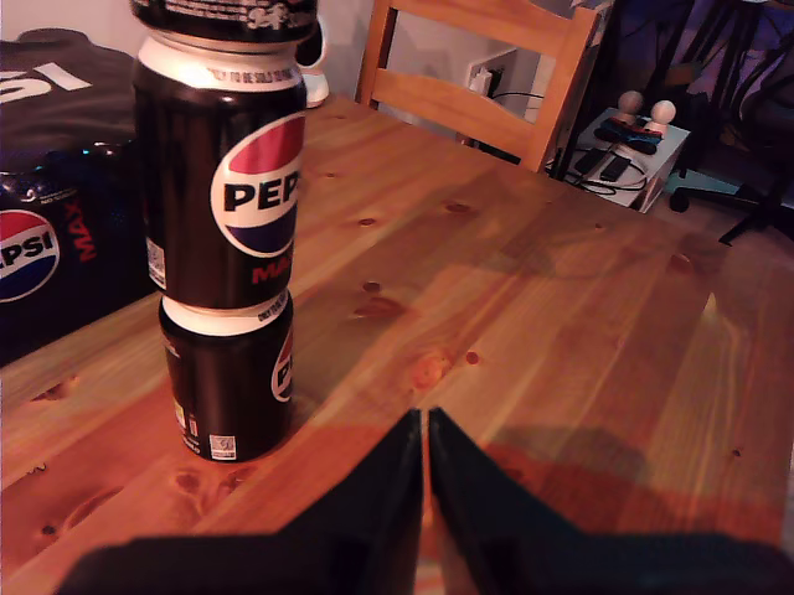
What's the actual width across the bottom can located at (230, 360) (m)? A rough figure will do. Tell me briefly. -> The real-world width of the bottom can located at (230, 360) is close to 0.06 m.
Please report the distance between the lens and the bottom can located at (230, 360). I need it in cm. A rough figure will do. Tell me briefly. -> The bottom can located at (230, 360) sits 27 cm from the camera.
